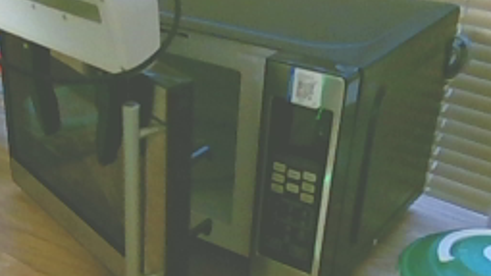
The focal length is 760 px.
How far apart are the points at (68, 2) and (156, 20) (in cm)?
8.2
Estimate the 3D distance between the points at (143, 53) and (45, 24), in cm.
11.4
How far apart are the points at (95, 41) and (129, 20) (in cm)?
4.8
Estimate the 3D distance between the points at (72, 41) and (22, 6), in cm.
7.3
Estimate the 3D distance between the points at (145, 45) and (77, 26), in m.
0.067
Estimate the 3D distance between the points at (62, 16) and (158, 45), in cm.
9.1
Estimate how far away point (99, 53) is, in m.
0.617
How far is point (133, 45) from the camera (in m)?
0.587
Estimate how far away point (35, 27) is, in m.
0.674
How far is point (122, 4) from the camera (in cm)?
57.1
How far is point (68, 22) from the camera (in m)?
0.633
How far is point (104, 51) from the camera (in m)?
0.610
